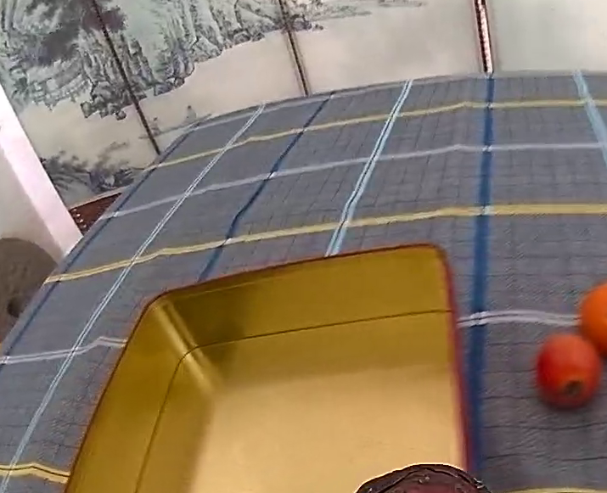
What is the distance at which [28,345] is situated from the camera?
419 millimetres

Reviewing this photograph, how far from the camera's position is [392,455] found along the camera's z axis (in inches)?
8.47

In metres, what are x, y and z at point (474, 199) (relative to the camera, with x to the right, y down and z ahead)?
(0.120, -0.036, 0.362)

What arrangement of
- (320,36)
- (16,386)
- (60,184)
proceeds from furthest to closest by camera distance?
1. (60,184)
2. (320,36)
3. (16,386)

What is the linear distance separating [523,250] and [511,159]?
0.419 ft

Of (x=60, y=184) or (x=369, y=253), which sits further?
(x=60, y=184)

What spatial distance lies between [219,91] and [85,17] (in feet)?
1.532

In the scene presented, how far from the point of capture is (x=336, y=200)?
16.58 inches

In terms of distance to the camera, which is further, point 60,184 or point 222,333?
point 60,184

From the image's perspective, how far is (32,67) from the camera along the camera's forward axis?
1.394 meters

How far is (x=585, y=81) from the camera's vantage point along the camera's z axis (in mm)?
523

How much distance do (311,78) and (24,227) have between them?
1116mm

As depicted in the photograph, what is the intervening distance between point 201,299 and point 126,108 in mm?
1292

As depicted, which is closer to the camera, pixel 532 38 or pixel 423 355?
pixel 423 355

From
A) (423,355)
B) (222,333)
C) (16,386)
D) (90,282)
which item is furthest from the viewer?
(90,282)

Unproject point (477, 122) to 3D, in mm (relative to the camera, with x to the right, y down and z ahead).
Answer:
(160, -126, 479)

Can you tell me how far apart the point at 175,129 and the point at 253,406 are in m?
1.276

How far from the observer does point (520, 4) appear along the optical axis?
0.801 m

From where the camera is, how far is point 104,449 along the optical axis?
0.233 metres

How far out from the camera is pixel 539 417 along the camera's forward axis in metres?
0.202

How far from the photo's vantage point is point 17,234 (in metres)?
1.632

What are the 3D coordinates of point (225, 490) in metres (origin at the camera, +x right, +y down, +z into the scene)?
(-0.041, 0.113, 0.230)

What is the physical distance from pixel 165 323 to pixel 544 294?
0.714 ft
